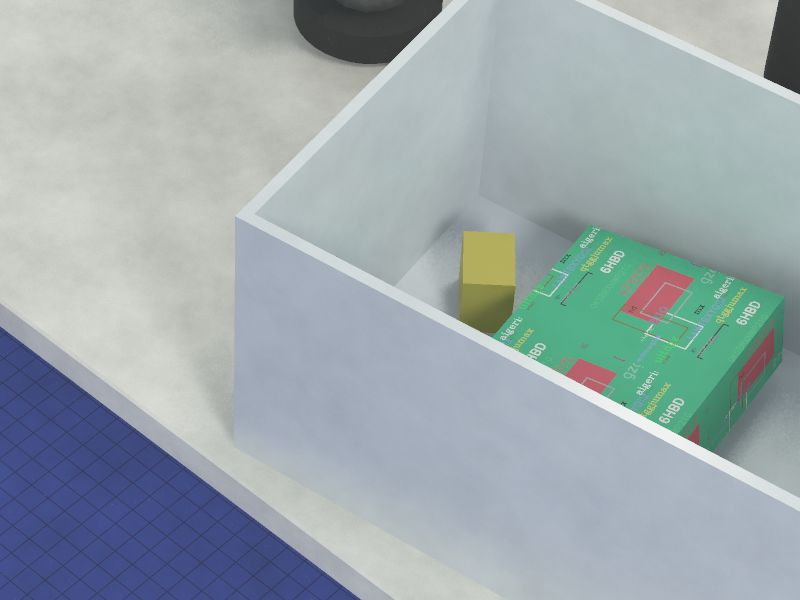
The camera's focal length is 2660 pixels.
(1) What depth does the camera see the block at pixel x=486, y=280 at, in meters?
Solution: Approximately 1.80 m.
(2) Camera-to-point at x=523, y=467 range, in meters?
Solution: Approximately 1.59 m.
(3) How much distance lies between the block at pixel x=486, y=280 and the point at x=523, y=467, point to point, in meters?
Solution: Approximately 0.24 m.
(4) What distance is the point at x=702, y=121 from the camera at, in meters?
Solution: Approximately 1.75 m.
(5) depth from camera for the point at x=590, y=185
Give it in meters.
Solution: Approximately 1.85 m.
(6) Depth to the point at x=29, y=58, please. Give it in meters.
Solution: Approximately 2.00 m.
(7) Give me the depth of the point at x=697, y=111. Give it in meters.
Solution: Approximately 1.75 m.
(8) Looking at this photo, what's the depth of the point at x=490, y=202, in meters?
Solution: Approximately 1.92 m.
